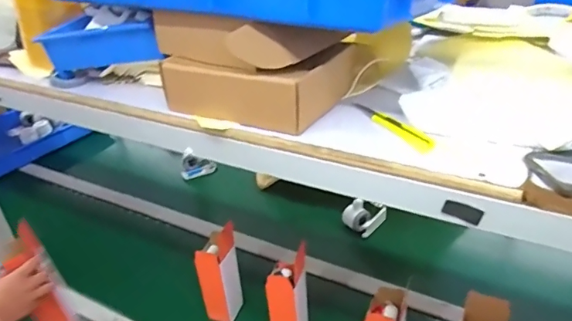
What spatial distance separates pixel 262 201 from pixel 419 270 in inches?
19.67

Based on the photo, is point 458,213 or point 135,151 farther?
point 135,151

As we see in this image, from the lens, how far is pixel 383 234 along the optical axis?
50.96 inches

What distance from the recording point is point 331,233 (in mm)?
1322

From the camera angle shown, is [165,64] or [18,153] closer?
[165,64]

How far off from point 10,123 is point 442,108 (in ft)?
6.329

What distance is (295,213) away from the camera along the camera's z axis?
1.366 metres

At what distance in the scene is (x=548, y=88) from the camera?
532 millimetres

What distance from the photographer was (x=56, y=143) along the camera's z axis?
1806 millimetres

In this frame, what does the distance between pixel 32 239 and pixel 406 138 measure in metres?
0.743

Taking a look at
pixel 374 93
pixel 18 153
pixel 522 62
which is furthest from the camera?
pixel 18 153

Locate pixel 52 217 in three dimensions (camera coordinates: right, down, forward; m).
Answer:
(-0.710, 0.173, 1.424)

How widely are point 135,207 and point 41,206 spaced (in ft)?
1.019

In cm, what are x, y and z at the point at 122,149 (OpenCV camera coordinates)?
(-66.3, -4.5, 189.6)

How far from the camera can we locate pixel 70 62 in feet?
2.447

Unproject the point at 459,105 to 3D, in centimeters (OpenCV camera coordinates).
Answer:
(20.6, -6.5, 55.4)

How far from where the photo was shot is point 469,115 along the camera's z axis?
1.792 feet

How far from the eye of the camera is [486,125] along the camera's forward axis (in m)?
0.535

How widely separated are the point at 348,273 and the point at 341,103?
0.588 metres

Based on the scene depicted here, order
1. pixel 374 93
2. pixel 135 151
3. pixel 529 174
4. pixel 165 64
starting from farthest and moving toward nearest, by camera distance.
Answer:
pixel 135 151, pixel 374 93, pixel 165 64, pixel 529 174

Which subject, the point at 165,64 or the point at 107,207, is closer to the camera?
the point at 165,64

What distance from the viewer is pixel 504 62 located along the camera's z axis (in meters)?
0.561

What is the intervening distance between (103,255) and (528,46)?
4.141 feet
